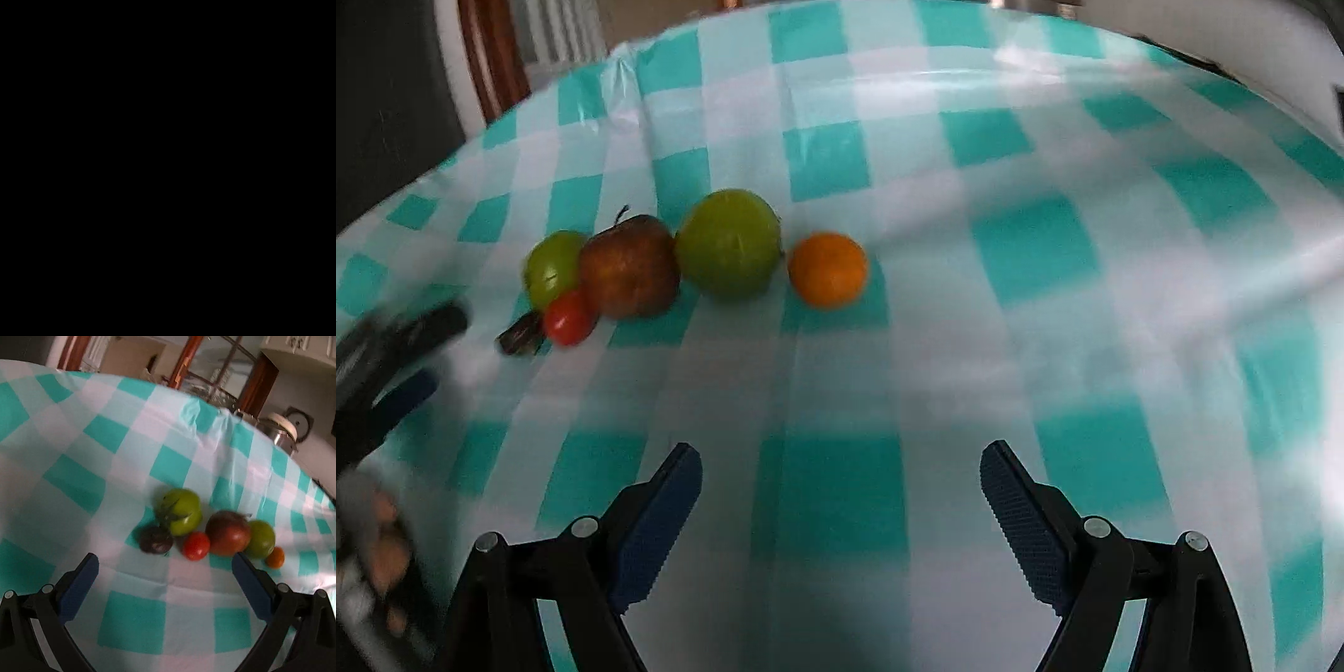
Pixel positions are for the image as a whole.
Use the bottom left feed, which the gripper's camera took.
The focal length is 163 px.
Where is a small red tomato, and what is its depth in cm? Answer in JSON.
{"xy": [196, 546], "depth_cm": 17.9}
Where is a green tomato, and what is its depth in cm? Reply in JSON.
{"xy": [183, 510], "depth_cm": 18.2}
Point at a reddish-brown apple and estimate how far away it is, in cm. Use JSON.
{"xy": [228, 533], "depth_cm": 18.4}
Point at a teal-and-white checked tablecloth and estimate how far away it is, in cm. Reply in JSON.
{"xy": [74, 483], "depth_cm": 12.2}
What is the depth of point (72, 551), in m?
0.122
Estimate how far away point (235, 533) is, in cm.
18.4
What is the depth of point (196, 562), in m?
0.193
